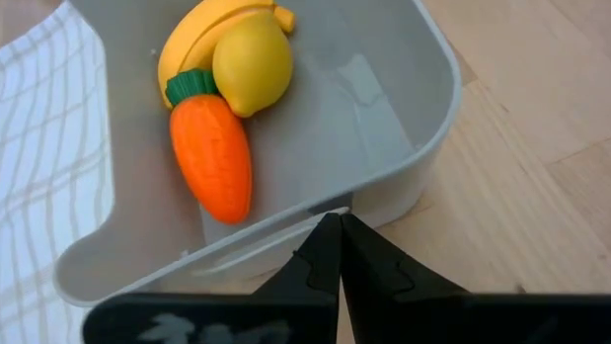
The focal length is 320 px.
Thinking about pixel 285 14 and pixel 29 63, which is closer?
pixel 285 14

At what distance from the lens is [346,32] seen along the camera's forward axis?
0.186 metres

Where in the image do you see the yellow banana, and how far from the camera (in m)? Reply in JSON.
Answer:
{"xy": [211, 28], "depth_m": 0.176}

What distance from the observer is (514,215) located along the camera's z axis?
130 millimetres

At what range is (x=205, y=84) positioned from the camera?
0.173 m

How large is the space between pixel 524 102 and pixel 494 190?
0.143 ft

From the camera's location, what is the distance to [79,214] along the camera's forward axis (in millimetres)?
186

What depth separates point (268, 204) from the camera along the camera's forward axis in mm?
165

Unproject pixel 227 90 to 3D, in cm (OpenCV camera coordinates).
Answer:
(-4.0, -4.2, 16.3)

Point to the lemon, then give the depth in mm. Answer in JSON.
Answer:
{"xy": [252, 60], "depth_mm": 158}

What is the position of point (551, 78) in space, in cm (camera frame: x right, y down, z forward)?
(11.0, -4.2, 14.1)

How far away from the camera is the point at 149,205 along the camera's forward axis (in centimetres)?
15.1

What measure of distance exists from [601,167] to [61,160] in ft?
0.984

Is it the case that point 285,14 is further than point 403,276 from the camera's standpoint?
Yes

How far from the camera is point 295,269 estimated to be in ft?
0.214

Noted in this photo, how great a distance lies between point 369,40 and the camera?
0.171m

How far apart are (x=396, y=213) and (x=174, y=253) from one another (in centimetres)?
10.2

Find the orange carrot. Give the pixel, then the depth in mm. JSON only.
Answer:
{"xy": [215, 162], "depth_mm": 150}

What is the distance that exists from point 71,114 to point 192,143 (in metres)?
0.159

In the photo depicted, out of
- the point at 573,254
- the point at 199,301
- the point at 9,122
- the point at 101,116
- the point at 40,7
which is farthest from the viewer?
the point at 40,7
